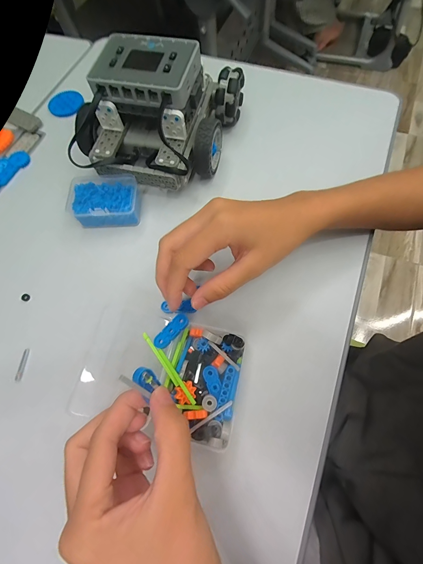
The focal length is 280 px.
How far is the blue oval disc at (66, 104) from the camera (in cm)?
42.3
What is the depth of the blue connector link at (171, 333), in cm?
25.1
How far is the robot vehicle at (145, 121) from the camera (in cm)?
32.9
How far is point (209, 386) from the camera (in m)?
0.233
